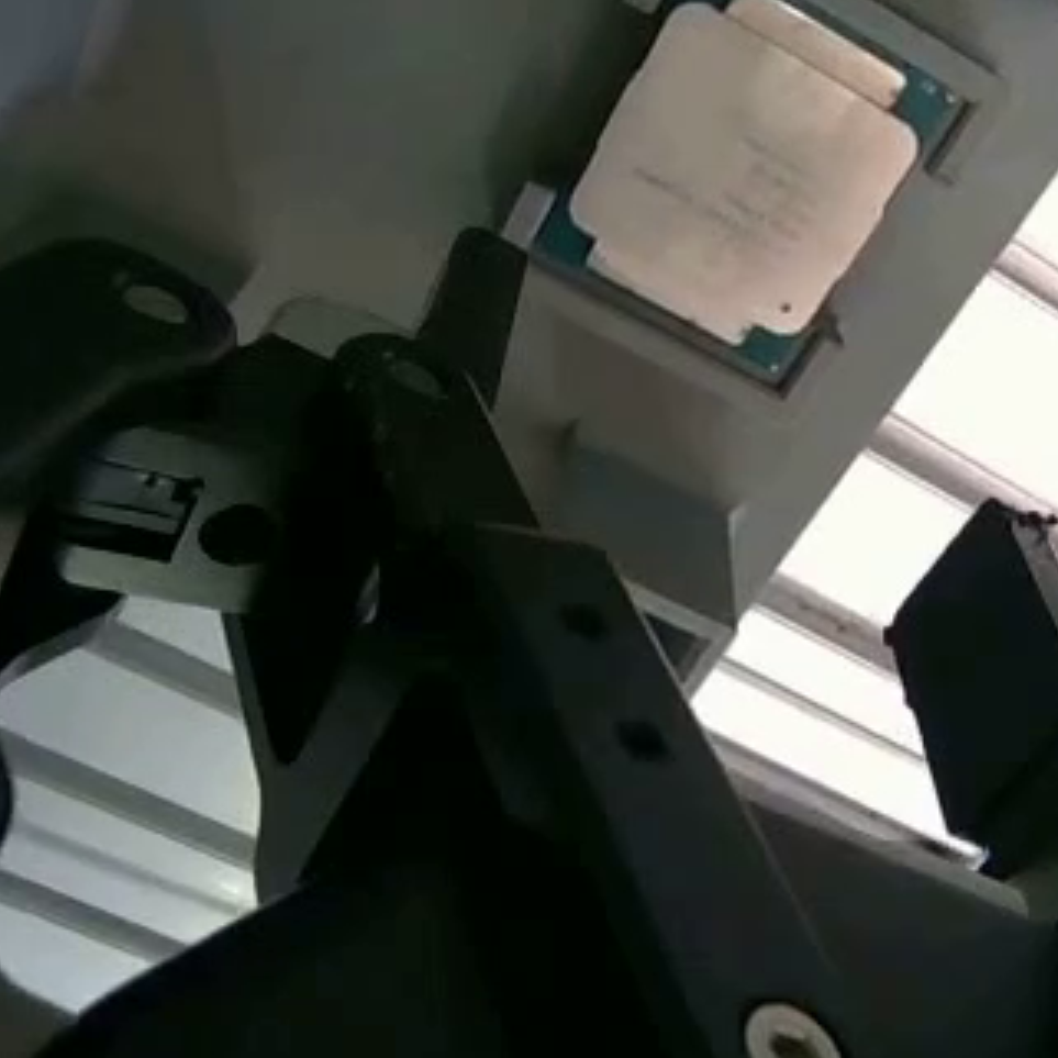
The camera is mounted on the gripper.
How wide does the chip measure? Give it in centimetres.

4.3

